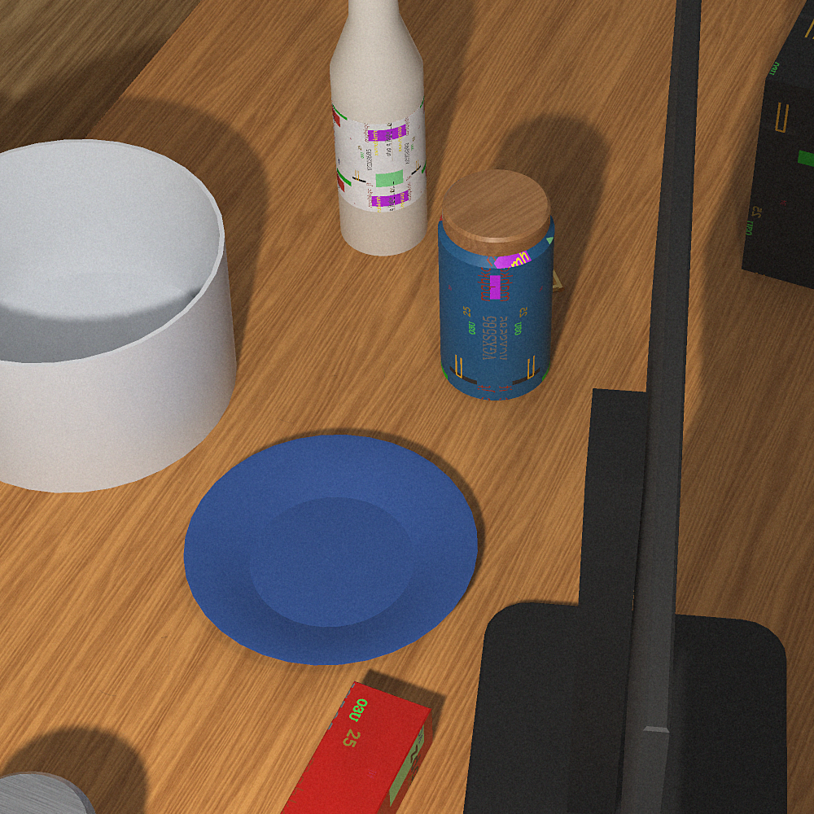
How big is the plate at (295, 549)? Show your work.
Actual size ≈ 17.1 cm
Edges: (184, 549), (477, 549)
Size in pixels = 477 − 184 = 293 px
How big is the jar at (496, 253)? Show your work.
Actual size ≈ 14.9 cm
Edges: (496, 169), (496, 400)
Size in pixels = 400 − 169 = 231 px
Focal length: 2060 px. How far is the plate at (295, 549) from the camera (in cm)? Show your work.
Distance from the camera = focal length × actual size ÷ size in pixels = 2060 × 17.1 ÷ 293 = 120.2 cm
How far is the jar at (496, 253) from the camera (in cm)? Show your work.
Distance from the camera = focal length × actual size ÷ size in pixels = 2060 × 14.9 ÷ 231 = 132.9 cm
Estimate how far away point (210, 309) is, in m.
1.23
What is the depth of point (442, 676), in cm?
116.3
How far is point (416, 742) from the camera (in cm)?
109.9
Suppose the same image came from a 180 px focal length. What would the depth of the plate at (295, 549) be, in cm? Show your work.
Distance from the camera = focal length × actual size ÷ size in pixels = 180 × 17.1 ÷ 293 = 10.5 cm
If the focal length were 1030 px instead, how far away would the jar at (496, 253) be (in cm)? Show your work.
Distance from the camera = focal length × actual size ÷ size in pixels = 1030 × 14.9 ÷ 231 = 66.4 cm
